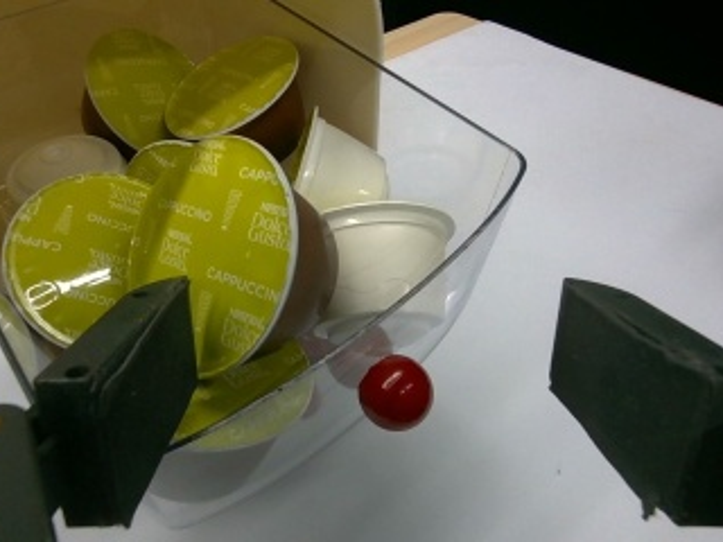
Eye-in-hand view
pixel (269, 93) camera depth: 6 in
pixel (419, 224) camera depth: 6 in
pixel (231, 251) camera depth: 4 in
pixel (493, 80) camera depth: 19 in
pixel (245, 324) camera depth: 4 in
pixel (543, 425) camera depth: 10 in
